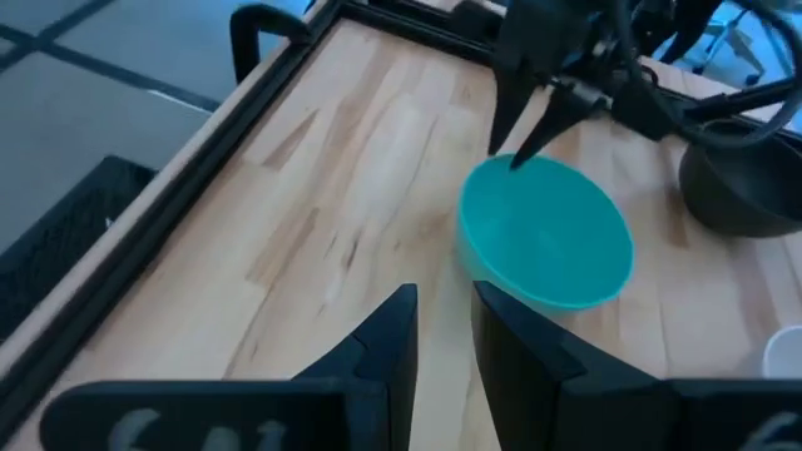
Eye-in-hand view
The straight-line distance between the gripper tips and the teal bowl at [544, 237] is 311 mm.
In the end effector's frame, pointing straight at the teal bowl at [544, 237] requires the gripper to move down.
